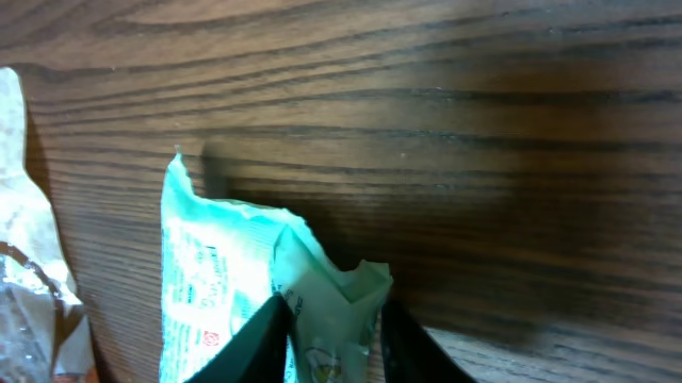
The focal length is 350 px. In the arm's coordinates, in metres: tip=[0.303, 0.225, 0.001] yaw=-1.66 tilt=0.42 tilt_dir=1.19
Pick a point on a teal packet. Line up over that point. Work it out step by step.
Teal packet: at (242, 249)
Going straight down, the gripper lands at: (337, 316)
Gap right in the image ≈ -0.024 m
Gap up in the image ≈ 0.019 m
Image right, in the arm's axes = (cos(yaw), sin(yaw)) = (cos(-1.66), sin(-1.66)) = (-0.089, -0.996)
Image up, in the arm's axes = (-sin(yaw), cos(yaw)) = (0.996, -0.089)
Move = gap right × image right + gap up × image up = -0.024 × (-0.089, -0.996) + 0.019 × (0.996, -0.089) = (0.021, 0.022) m
Target = tip + move = (0.303, 0.225) + (0.021, 0.022) = (0.324, 0.247) m
Length of the move = √(0.021² + 0.022²) = 0.030 m
Lined up already (within 0.02 m)? 0.030 ≥ 0.02, so no
